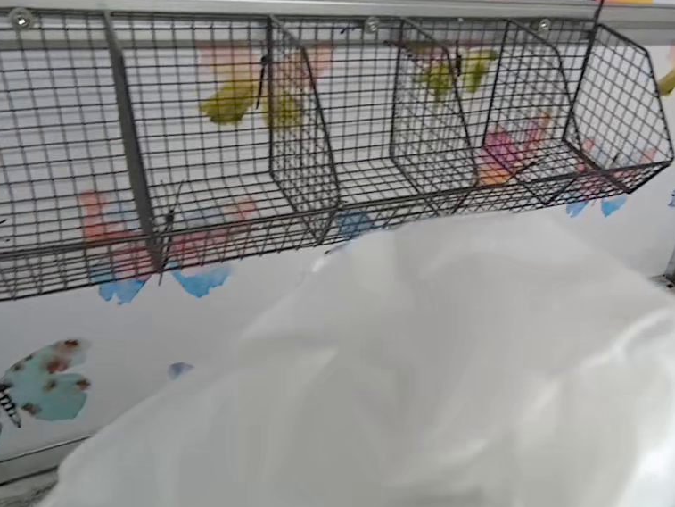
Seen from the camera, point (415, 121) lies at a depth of 58.7 cm.
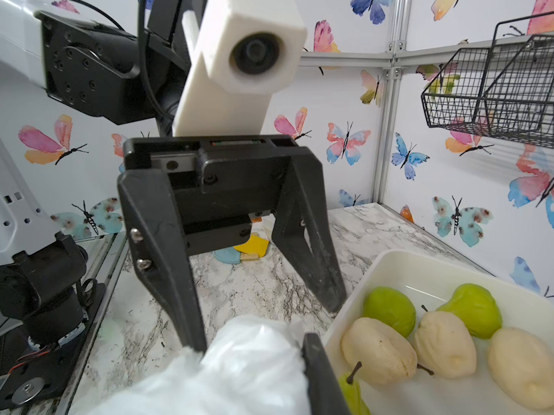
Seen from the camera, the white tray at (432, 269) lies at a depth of 44.4 cm.
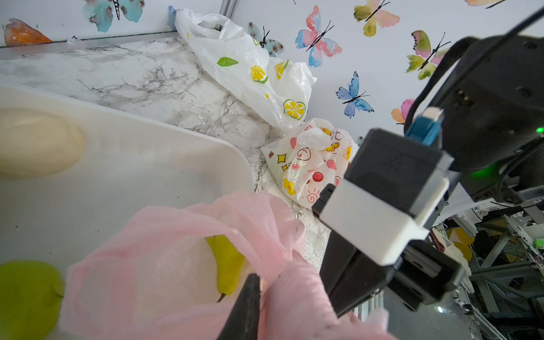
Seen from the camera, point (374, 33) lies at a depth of 57.5 cm.
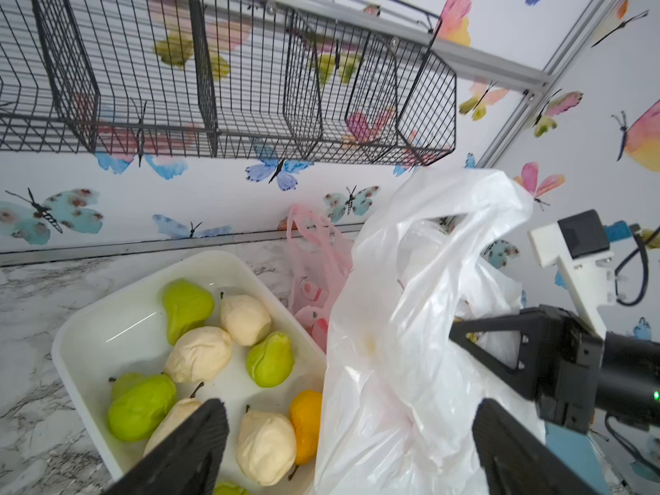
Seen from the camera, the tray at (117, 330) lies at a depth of 43.4 cm.
